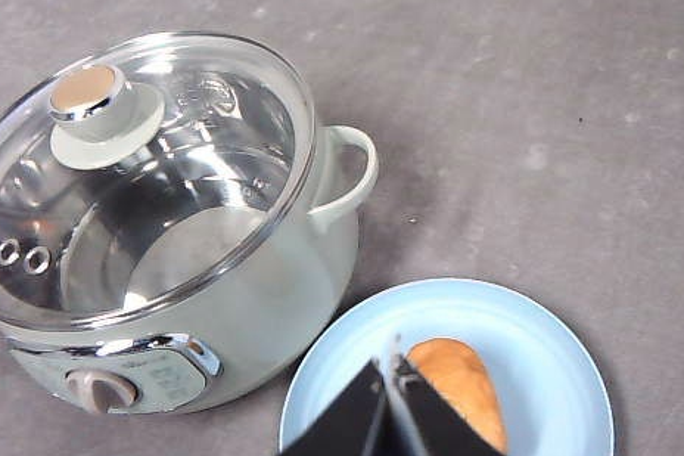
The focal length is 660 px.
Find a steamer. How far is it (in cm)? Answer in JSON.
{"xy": [297, 287], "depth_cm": 41.2}
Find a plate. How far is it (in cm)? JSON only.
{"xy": [555, 394], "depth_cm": 42.3}
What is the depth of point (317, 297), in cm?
43.5
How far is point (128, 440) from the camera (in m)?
0.463
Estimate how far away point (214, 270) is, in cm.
35.9
